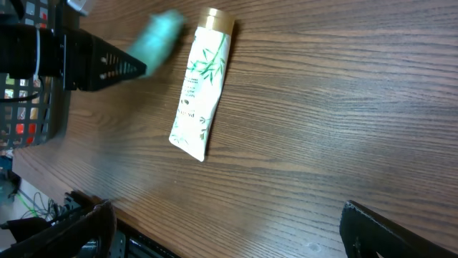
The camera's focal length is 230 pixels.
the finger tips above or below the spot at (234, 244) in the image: above
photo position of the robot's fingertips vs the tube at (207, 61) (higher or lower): lower
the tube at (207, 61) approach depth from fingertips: 251 mm
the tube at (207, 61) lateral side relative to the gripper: left
